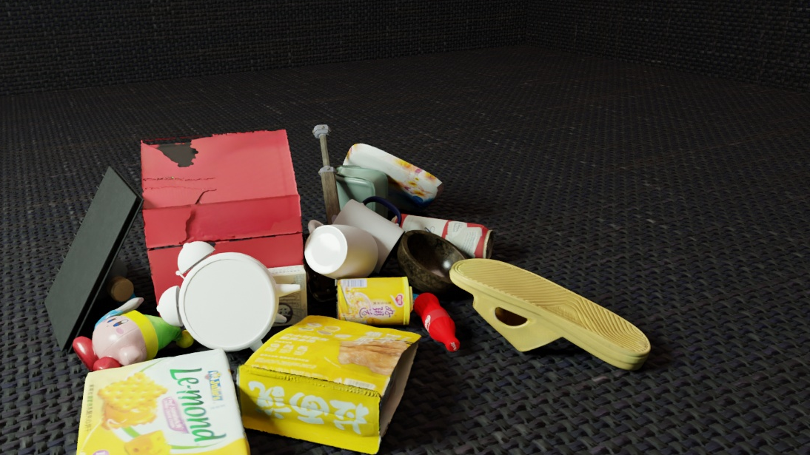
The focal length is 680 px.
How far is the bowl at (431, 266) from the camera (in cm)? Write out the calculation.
Endpoints: (397, 258), (465, 258)
Physical size ≈ 10.4 cm
Size in pixels = 465 − 397 = 68 px
Depth = focal length × physical size / size in pixels = 680 × 10.4 / 68 = 104.0 cm
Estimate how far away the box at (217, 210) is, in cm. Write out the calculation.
Endpoints: (283, 129), (283, 315)
Physical size ≈ 26.0 cm
Size in pixels = 315 − 129 = 186 px
Depth = focal length × physical size / size in pixels = 680 × 26.0 / 186 = 95.1 cm
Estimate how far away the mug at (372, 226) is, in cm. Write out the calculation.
Endpoints: (348, 200), (392, 251)
Physical size ≈ 10.4 cm
Size in pixels = √((392 − 348)² + (251 − 200)²) = 67 px
Depth = focal length × physical size / size in pixels = 680 × 10.4 / 67 = 105.6 cm
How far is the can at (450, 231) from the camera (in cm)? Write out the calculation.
Endpoints: (401, 228), (491, 240)
Physical size ≈ 15.2 cm
Size in pixels = √((491 − 401)² + (240 − 228)²) = 91 px
Depth = focal length × physical size / size in pixels = 680 × 15.2 / 91 = 113.6 cm
